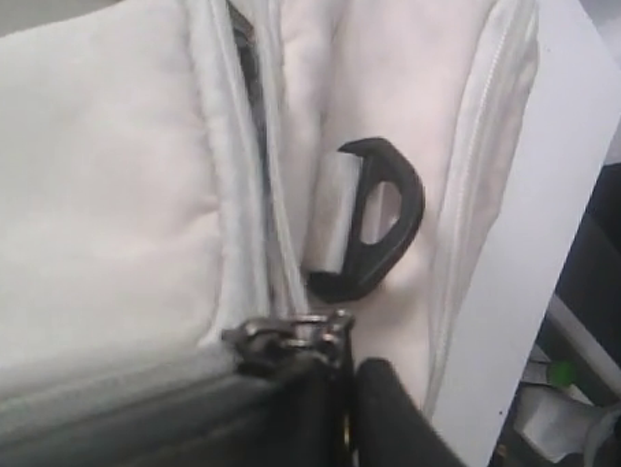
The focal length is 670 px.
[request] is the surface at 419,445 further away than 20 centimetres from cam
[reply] nope
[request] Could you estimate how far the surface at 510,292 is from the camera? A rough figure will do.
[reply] 50 centimetres
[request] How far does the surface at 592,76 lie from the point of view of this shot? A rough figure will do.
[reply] 60 centimetres
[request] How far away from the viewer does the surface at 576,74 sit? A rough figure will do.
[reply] 58 centimetres
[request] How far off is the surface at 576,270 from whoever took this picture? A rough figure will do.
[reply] 129 centimetres
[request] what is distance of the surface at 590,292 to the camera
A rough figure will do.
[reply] 130 centimetres
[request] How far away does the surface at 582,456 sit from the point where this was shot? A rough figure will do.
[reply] 105 centimetres
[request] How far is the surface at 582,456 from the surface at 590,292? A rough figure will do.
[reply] 37 centimetres
